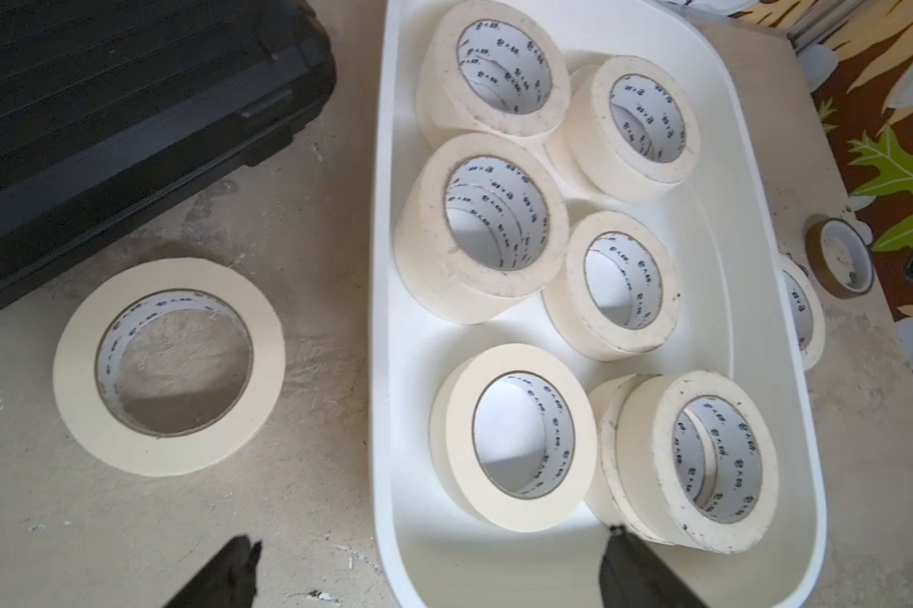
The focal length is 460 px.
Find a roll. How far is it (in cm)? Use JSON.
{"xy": [483, 217], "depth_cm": 39.3}
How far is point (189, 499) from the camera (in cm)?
27.6
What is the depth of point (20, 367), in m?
0.27
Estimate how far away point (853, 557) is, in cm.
43.8
